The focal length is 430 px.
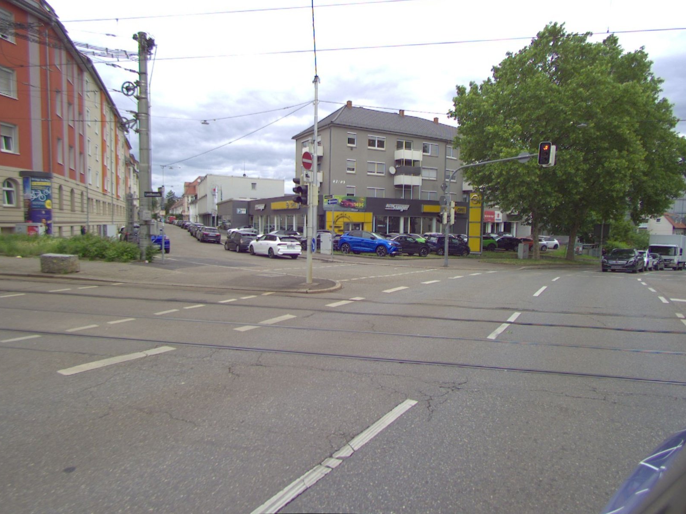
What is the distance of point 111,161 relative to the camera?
53939 millimetres

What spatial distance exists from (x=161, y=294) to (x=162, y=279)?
2441 mm

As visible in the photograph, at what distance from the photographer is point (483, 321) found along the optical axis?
8.25 metres

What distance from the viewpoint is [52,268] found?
12592 mm

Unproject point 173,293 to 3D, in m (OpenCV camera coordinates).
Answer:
(-4.15, 0.87, 10.14)

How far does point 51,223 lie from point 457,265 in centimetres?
2348

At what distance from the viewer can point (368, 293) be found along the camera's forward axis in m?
11.3

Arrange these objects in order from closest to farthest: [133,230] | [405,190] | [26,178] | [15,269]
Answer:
1. [15,269]
2. [133,230]
3. [26,178]
4. [405,190]

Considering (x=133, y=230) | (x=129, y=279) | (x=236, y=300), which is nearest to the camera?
(x=236, y=300)

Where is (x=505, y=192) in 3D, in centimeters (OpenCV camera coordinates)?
(1170, -450, 3168)

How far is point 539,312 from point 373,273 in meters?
8.71

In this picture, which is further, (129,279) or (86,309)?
(129,279)

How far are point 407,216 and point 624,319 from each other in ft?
142

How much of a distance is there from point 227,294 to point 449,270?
1295cm

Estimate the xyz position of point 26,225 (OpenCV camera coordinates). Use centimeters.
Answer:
(-1674, -160, 2137)

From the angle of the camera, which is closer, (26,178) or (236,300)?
(236,300)

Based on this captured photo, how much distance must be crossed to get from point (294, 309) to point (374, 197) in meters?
36.0

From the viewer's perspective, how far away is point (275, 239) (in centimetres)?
2516

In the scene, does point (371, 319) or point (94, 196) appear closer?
point (371, 319)

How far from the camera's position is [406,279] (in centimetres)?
1502

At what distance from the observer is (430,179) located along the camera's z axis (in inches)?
2081

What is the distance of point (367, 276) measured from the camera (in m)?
15.6

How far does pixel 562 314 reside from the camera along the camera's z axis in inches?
355
